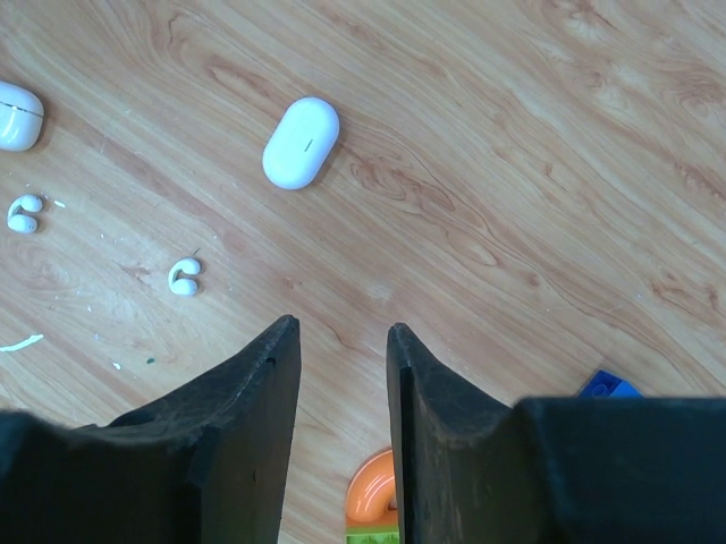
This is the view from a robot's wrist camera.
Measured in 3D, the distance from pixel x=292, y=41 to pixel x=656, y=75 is 0.274 metres.
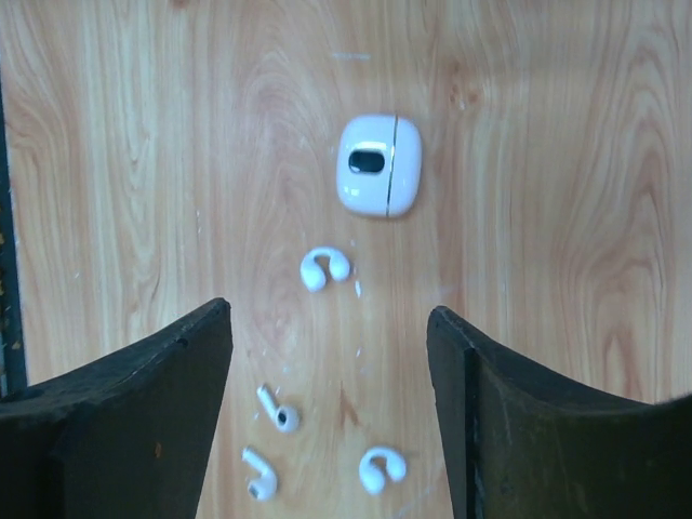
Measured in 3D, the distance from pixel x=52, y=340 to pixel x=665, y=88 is 0.388 metres.
